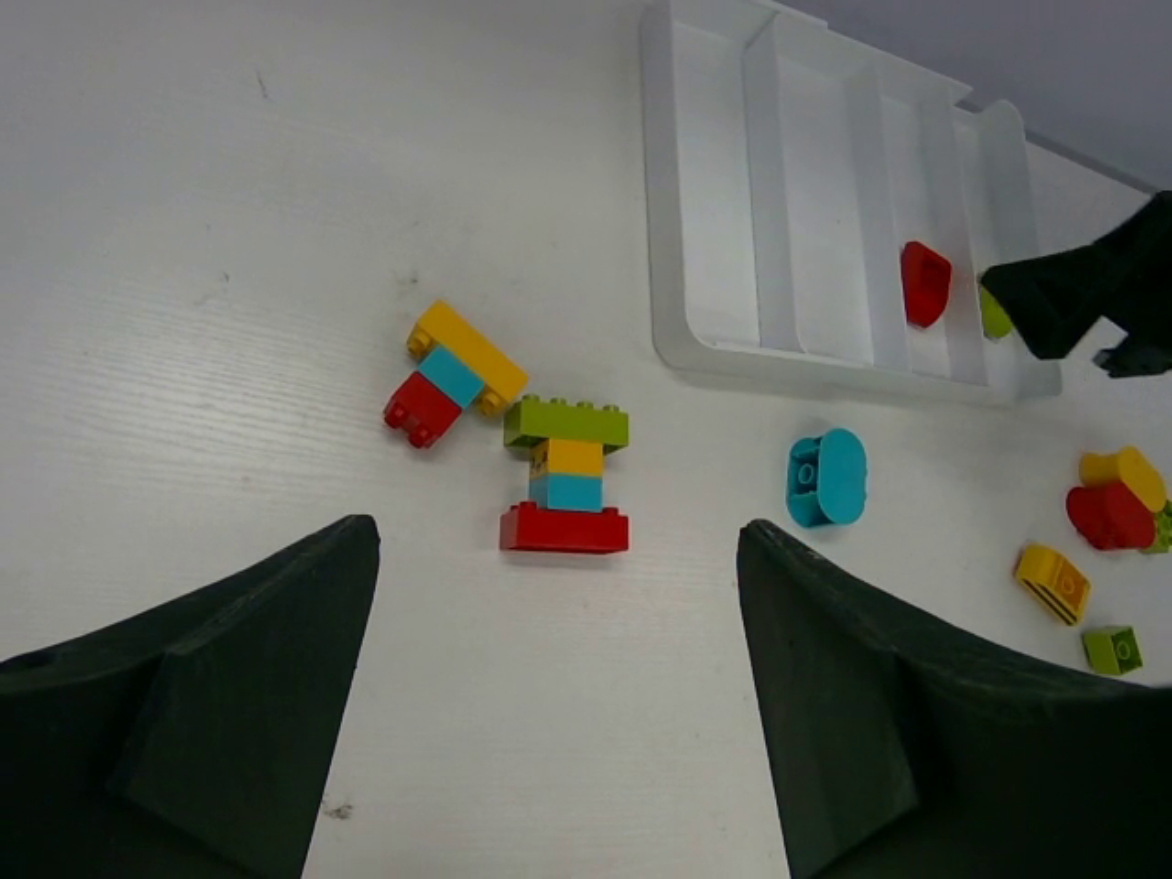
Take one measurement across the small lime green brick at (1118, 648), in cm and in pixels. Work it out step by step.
True span ≈ 3.7 cm
Endpoints: (1089, 657), (1136, 643)
Span in pixels = √((1136 - 1089)² + (657 - 643)²) = 49 px
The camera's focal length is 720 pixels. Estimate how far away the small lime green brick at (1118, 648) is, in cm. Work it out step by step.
Depth = focal length · true span / span in pixels = 720 · 3.7 / 49 = 54.4 cm
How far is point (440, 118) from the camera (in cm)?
42.4
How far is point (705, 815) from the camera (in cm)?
40.1
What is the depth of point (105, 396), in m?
0.328
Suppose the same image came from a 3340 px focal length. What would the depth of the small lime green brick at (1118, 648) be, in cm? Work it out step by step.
Depth = focal length · true span / span in pixels = 3340 · 3.7 / 49 = 252.2 cm
